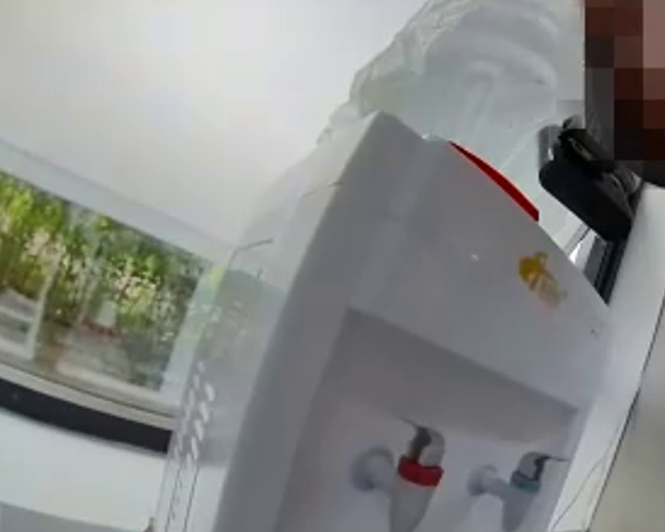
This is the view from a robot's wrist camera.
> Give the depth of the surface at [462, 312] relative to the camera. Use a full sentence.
Seen from the camera, the surface at [462, 312] lies at a depth of 19.4 cm.
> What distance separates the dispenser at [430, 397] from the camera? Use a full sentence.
From where the picture was taken, the dispenser at [430, 397] is about 19.3 cm away.
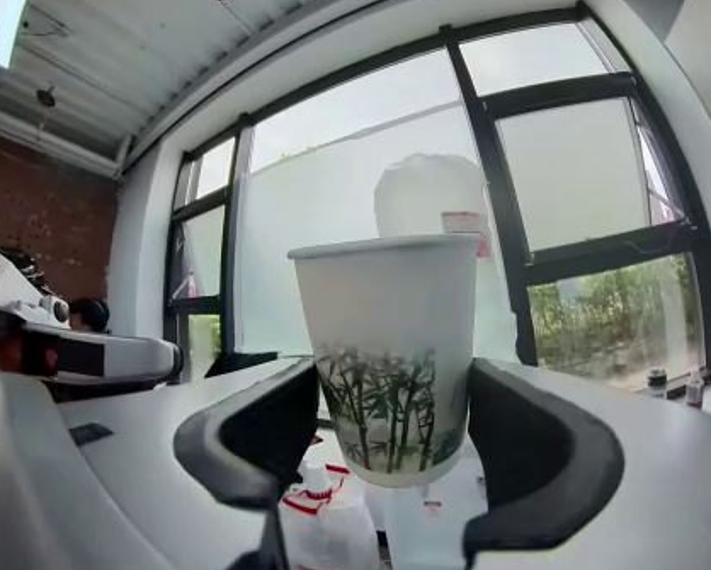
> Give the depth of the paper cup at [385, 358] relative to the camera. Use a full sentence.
Seen from the camera, the paper cup at [385, 358] lies at a depth of 7.2 cm.
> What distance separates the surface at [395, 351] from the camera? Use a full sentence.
From where the picture was taken, the surface at [395, 351] is about 7.1 cm away.
